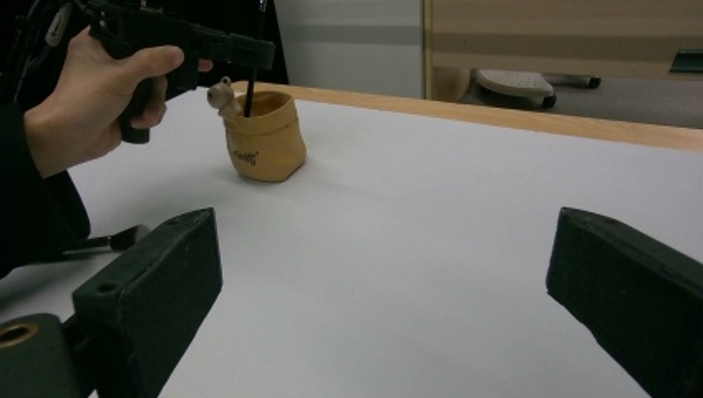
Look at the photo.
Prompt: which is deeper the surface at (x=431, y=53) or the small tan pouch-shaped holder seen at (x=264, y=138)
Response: the surface at (x=431, y=53)

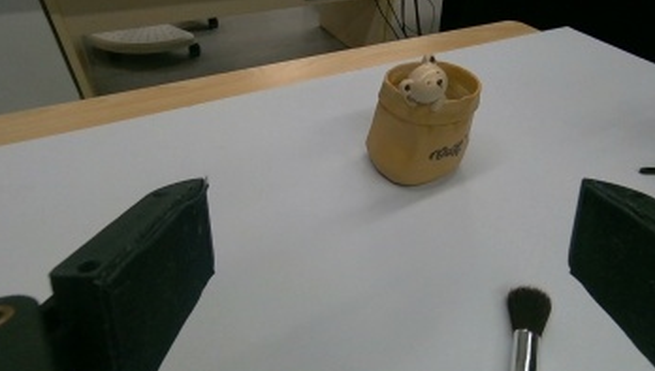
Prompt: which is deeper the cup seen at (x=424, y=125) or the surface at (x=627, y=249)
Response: the cup seen at (x=424, y=125)

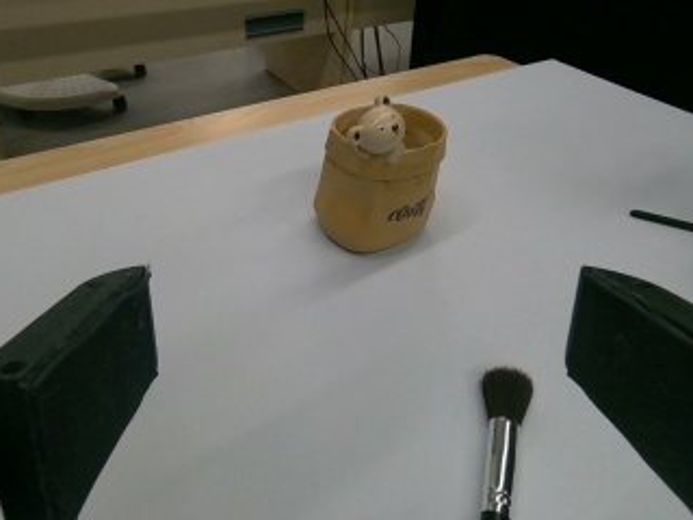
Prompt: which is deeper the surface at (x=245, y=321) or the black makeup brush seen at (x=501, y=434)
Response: the surface at (x=245, y=321)

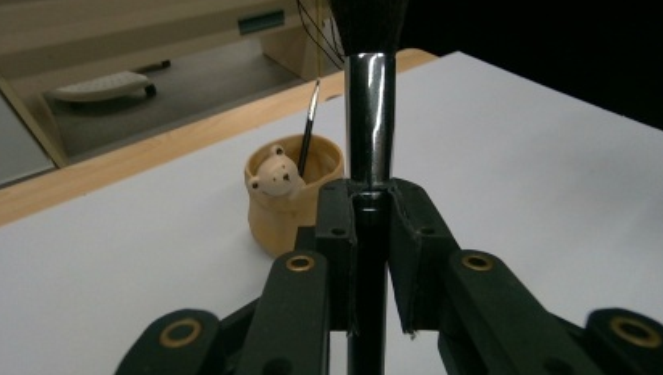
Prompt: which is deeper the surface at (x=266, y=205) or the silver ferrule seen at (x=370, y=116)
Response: the surface at (x=266, y=205)

